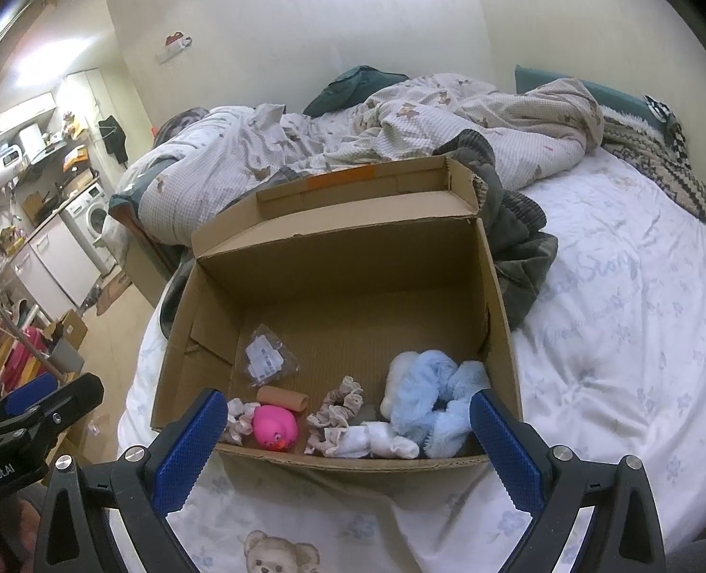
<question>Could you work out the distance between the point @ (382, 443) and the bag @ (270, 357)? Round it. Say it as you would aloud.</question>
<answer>Six inches.</answer>
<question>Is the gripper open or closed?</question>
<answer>The gripper is open.</answer>
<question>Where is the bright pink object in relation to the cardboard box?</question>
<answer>The bright pink object is in the cardboard box.</answer>
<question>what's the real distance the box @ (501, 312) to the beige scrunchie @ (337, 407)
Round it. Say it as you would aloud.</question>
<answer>Six inches.</answer>
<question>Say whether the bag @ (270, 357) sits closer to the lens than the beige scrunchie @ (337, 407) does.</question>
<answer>No.</answer>
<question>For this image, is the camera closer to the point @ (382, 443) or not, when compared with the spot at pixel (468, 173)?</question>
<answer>Yes.</answer>
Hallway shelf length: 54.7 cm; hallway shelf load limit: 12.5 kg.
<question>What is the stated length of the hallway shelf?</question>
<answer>The stated length of the hallway shelf is 54.7 cm.</answer>
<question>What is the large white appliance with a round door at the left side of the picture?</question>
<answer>A washing machine</answer>
